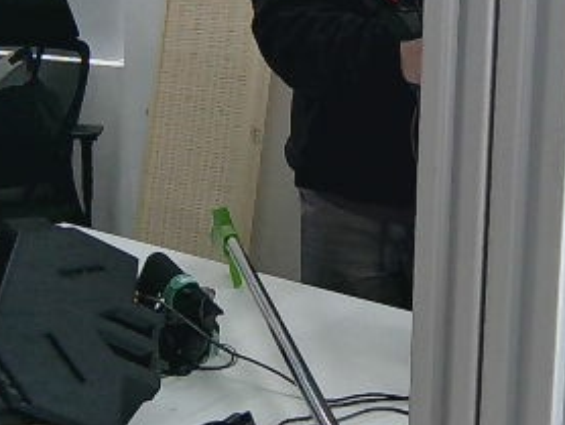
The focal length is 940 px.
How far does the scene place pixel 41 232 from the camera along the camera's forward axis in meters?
0.890

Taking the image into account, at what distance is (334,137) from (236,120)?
1322 mm

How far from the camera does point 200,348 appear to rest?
1060 mm

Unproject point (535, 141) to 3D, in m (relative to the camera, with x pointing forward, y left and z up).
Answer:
(0.341, -0.093, 0.026)

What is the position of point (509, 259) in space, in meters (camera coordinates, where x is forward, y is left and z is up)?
(0.350, -0.085, -0.017)

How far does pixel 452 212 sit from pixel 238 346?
2.585ft

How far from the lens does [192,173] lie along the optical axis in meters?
2.774

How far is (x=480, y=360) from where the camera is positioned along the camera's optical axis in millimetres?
366

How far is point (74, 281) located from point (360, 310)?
503mm

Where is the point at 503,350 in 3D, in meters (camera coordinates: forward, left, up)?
(0.356, -0.083, -0.052)

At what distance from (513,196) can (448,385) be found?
8.1 centimetres

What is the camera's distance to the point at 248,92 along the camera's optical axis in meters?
2.649

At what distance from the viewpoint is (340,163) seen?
54.66 inches

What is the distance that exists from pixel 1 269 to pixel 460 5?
2.152 feet

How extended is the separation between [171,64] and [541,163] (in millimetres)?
2535

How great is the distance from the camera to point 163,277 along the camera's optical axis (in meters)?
1.062

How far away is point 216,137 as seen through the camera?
272.0 centimetres

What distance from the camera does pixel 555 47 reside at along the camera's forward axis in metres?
0.328
